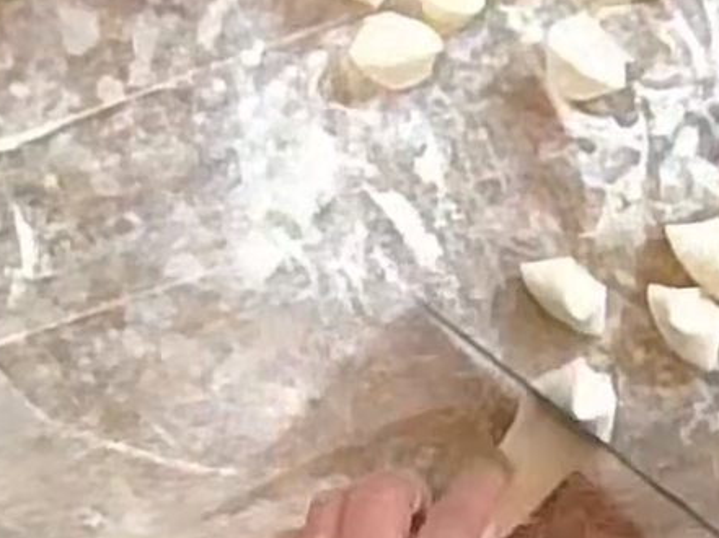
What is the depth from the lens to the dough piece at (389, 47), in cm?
51.9
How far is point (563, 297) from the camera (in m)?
0.496
